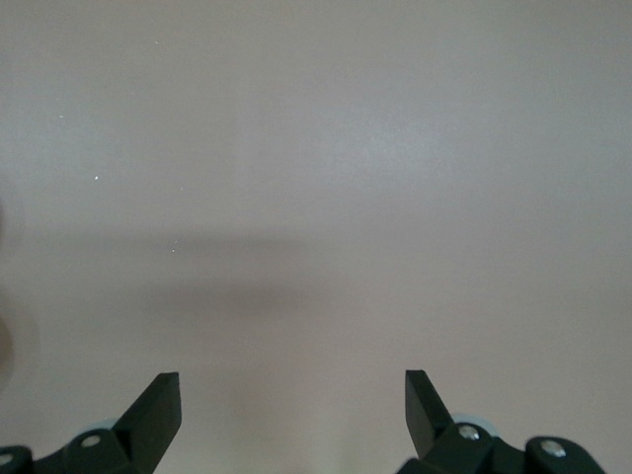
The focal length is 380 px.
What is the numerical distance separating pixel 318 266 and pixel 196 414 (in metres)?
0.33

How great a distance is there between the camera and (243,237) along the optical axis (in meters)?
0.59

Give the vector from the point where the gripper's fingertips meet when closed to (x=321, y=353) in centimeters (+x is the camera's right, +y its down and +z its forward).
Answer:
(1.6, 12.6, 45.6)

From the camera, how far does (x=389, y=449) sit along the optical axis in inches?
25.40

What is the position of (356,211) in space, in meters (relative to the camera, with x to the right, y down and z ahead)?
(0.059, -0.041, 0.586)

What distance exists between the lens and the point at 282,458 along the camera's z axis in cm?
64.9

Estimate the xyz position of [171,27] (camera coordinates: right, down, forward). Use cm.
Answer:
(-21.3, -30.6, 54.9)

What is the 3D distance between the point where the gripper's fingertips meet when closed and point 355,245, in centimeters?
43.7

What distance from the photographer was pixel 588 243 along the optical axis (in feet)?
1.93

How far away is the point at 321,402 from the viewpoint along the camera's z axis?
633mm

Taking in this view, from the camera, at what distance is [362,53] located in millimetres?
552

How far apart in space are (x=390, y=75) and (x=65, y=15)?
0.48 metres

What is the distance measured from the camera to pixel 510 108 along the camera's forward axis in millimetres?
561

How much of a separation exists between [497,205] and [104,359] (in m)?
0.68

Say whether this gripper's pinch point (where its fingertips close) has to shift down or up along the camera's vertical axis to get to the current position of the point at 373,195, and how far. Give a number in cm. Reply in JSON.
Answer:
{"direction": "up", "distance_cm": 12.6}

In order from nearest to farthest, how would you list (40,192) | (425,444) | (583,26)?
1. (425,444)
2. (583,26)
3. (40,192)

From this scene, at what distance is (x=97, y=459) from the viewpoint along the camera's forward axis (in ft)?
0.32

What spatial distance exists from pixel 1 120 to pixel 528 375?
3.009 ft

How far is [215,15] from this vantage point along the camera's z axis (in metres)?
0.55

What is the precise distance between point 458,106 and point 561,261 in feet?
0.95

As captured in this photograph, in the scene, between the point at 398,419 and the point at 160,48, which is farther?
the point at 398,419

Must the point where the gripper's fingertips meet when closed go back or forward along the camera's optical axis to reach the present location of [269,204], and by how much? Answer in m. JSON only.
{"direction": "forward", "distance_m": 0.421}

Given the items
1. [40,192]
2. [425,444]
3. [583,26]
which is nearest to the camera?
[425,444]

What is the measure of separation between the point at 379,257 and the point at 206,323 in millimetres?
296

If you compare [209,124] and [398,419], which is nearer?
[209,124]

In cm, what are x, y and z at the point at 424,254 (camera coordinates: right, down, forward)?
(16.4, 2.4, 59.4)

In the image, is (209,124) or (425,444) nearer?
(425,444)
